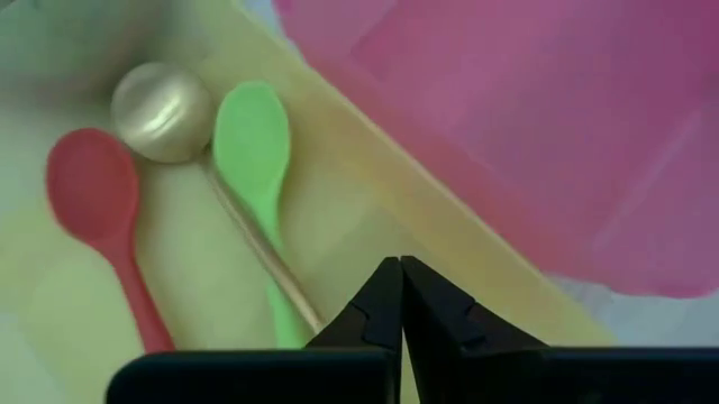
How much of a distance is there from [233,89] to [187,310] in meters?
0.111

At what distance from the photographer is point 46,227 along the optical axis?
0.606ft

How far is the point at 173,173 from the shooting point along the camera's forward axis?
18.9 centimetres

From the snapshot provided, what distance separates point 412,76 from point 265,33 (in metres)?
0.088

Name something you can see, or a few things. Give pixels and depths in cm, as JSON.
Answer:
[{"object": "pale round-bowled spoon", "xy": [164, 112], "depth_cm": 17.6}, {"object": "green spoon", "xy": [255, 158], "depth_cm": 17.6}, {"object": "red spoon", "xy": [105, 213], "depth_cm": 17.4}]

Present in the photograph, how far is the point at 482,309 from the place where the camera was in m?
0.071

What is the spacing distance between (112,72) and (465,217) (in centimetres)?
19.8

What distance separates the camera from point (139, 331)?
0.164 metres

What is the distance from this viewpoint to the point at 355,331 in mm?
63

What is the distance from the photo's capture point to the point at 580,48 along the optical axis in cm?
19.9

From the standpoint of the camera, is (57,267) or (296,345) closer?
(296,345)

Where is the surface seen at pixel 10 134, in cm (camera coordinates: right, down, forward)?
(-18.5, -3.8, 19.0)

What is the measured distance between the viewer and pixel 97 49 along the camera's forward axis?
17.8 centimetres

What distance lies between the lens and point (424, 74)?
0.198 m

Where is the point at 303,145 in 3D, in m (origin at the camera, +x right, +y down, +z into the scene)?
(-0.030, -0.031, 0.186)

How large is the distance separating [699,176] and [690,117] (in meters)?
0.032

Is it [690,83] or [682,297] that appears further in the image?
[690,83]
